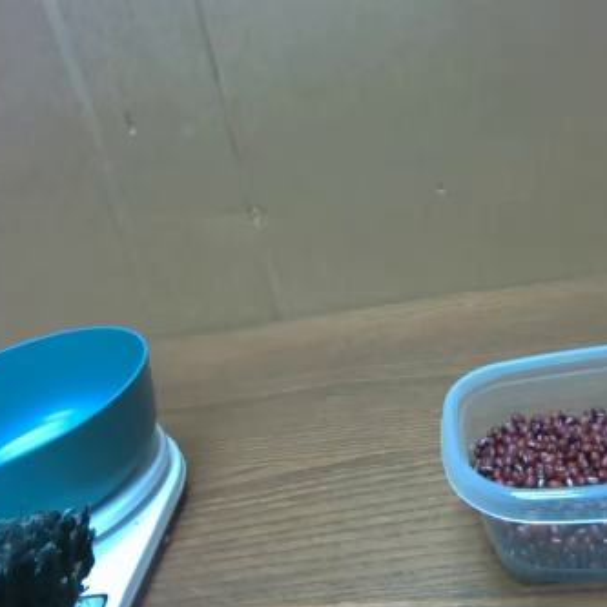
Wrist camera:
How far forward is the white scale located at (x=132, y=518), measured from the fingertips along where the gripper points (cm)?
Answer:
19.9 cm.
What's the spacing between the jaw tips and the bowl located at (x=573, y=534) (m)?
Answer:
0.190 m.
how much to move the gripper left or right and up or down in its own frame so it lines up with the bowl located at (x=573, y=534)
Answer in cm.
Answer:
Right by 8.3 cm, down by 11.8 cm.
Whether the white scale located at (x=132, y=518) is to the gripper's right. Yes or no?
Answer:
No.
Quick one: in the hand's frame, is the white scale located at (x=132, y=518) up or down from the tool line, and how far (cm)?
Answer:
Down by 18.0 cm.
